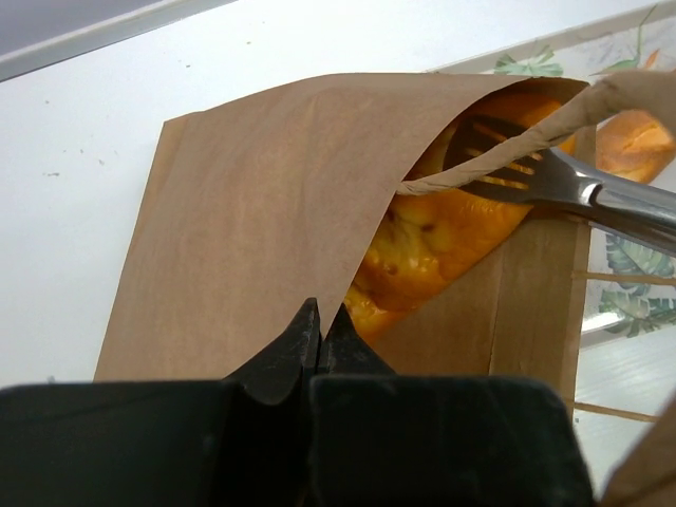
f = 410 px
Relative to the camera, the twisted paper handle located at (507, 149) sits at a depth of 7.9 inches.
Taking depth into account, the twisted paper handle located at (507, 149) and the fake bread located at (443, 238) are 2.6 inches apart.
The 3D distance between pixel (631, 368) and pixel (31, 249) comes to 23.9 inches.
Pixel (657, 283) has a depth from the camera of 14.9 inches.
Between the fake bread located at (443, 238) and pixel (412, 18), the lens is nearest to the fake bread located at (443, 238).
Of pixel (31, 249) and pixel (631, 368), the one with the larger depth is pixel (31, 249).
